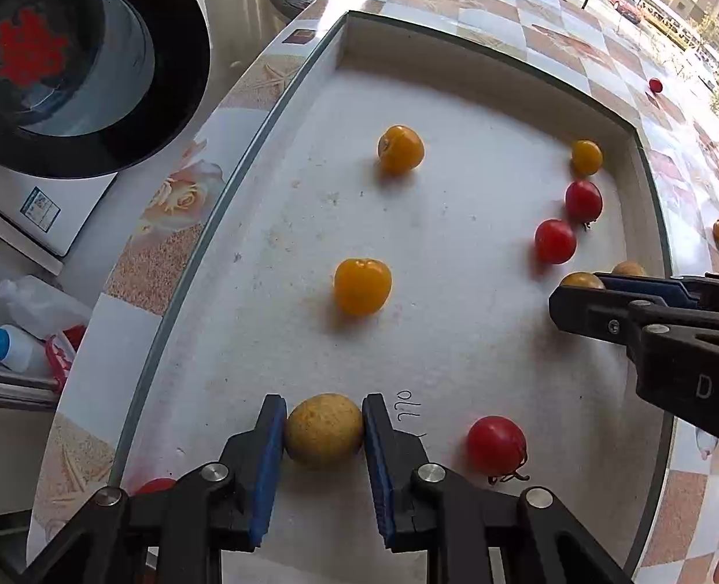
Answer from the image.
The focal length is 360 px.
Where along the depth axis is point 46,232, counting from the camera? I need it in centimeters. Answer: around 57.2 centimeters
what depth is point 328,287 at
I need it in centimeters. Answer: around 14.3 centimeters
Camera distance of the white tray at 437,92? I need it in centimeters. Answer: around 19.5 centimeters
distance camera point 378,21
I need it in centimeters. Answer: around 17.6 centimeters
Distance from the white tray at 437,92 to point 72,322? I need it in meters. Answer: around 0.710 meters
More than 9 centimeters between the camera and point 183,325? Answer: yes
